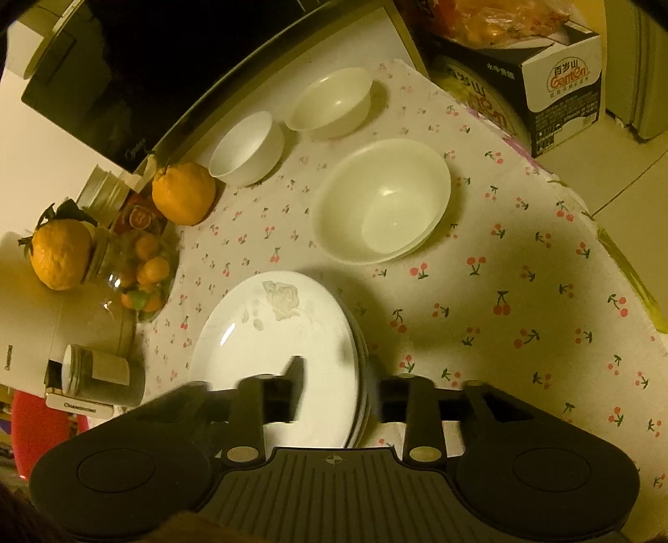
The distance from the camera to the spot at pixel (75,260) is 0.284 m.
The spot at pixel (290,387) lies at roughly 0.099 m from the camera.
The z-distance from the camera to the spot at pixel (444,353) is 0.194 m.
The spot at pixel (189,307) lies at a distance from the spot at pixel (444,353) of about 0.300 m.
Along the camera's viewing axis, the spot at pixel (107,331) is 0.375 m out.
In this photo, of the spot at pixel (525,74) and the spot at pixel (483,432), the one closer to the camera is the spot at pixel (483,432).
